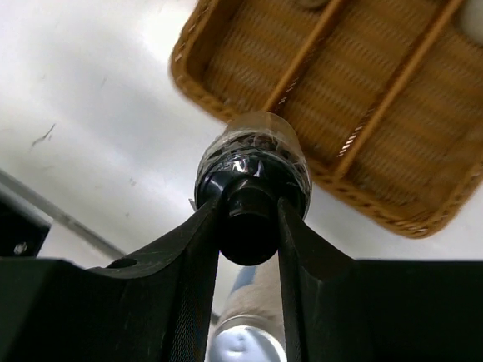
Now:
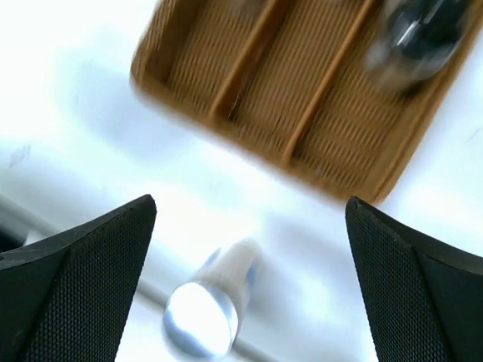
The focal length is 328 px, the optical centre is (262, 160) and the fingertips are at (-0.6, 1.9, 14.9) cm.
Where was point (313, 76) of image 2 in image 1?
[375, 77]
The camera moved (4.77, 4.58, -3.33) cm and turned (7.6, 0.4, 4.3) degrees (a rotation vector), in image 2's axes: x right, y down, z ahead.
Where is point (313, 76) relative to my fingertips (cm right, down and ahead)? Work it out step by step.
Match in image 1: (375, 77)
Lens distortion: small
With the camera's turn undone = (375, 77) rotated by (-7.6, -0.4, -4.3) degrees = (365, 114)
Disparity in x = 365 − 313 = 52 px
Pixels from centre = 365 − 262 = 103 px
Depth = (focal length × move right − pixels from centre × move ahead) / disparity = (328 × 4.77 − 103 × (-3.33)) / 52 = (1564.56 − (-342.99)) / 52 = 1907.55 / 52 = 36.7 cm
Right of the camera ≈ 5.7 cm
Down from the camera ≈ -9.6 cm
Offset = (right, down, depth) − fingertips = (5.7, -9.6, 36.7) − (-0.6, 1.9, 14.9) = (6.3, -11.5, 21.8) cm
Between the fingers? no
